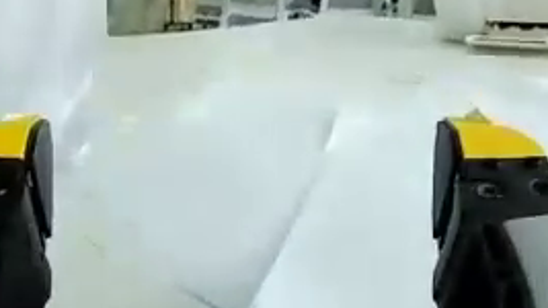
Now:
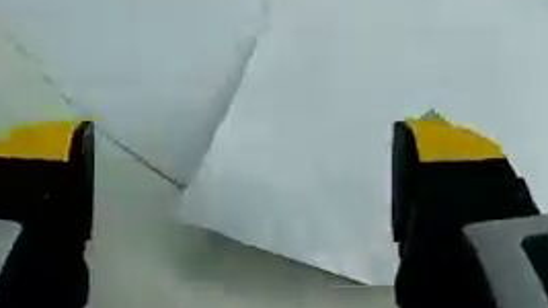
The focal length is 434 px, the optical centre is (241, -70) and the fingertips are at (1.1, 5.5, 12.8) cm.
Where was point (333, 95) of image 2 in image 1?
[379, 239]
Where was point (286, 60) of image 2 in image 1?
[335, 213]
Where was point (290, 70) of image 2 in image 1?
[338, 219]
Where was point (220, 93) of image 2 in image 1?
[274, 245]
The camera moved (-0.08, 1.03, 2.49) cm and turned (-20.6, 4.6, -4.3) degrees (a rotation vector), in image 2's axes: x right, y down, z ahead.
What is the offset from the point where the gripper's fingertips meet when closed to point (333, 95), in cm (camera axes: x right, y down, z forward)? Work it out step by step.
Match in image 1: (379, 239)
Lens distortion: too large to triangulate
Estimated depth ≈ 17.8 cm
Right of the camera ≈ 4.1 cm
Down from the camera ≈ 7.2 cm
Offset = (right, down, depth) − fingertips = (4.1, 7.2, 17.8) − (1.1, 5.5, 12.8) = (3.0, 1.7, 5.0) cm
Between the fingers? no
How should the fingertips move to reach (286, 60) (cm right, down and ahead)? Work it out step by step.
Match in image 1: (335, 213)
Lens distortion: too large to triangulate
Estimated depth ≈ 20.4 cm
Right of the camera ≈ 2.2 cm
Down from the camera ≈ 6.3 cm
Offset = (right, down, depth) − fingertips = (2.2, 6.3, 20.4) − (1.1, 5.5, 12.8) = (1.1, 0.8, 7.6) cm
Between the fingers? no
